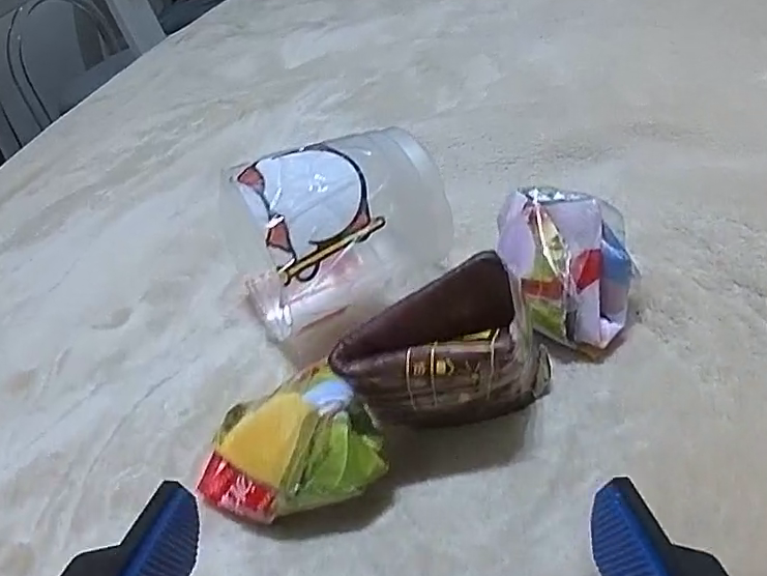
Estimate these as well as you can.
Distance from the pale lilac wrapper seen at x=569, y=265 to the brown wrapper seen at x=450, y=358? 2.4 in
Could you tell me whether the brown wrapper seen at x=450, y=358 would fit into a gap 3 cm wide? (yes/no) no
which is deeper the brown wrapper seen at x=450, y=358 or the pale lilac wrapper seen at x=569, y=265 the pale lilac wrapper
